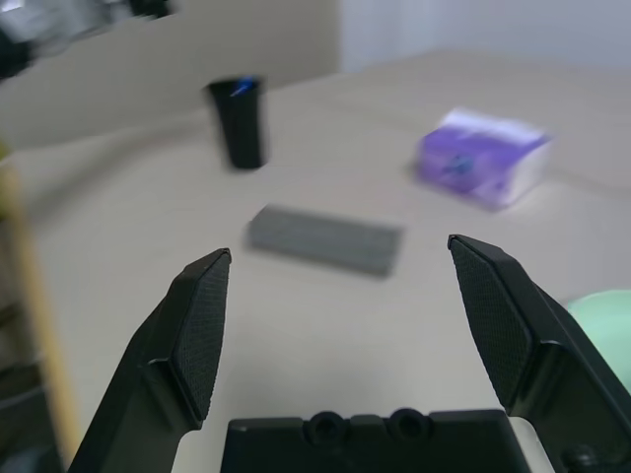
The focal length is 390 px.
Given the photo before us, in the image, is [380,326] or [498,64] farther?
[498,64]

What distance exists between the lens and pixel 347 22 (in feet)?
4.32

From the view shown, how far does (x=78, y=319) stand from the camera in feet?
1.15

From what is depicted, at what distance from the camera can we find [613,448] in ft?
0.21

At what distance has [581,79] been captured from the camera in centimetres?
88.4

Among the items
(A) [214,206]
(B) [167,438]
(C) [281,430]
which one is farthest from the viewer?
(A) [214,206]

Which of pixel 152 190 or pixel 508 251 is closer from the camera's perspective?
pixel 508 251

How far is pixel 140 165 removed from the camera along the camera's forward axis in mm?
622

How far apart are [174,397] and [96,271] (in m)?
0.38

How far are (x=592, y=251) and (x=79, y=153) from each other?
770mm

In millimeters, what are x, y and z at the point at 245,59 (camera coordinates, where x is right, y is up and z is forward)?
(-194, 519, 1133)

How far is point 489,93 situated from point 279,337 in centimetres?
75.9

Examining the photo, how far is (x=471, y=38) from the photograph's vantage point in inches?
44.74

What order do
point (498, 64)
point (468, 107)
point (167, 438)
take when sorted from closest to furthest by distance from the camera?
1. point (167, 438)
2. point (468, 107)
3. point (498, 64)

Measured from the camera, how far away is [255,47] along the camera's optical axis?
112.8cm

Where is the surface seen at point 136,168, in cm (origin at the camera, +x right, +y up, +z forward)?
(-27.8, 10.6, 61.2)

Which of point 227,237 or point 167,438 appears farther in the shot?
point 227,237

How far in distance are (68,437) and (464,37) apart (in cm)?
131.1

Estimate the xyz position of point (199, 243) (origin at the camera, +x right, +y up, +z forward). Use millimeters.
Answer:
(-126, -9, 438)

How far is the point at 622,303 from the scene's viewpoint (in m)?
0.29

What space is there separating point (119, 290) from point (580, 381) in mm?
393

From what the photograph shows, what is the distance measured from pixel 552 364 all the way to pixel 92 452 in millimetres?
87

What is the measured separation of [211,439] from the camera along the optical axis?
25.6 centimetres
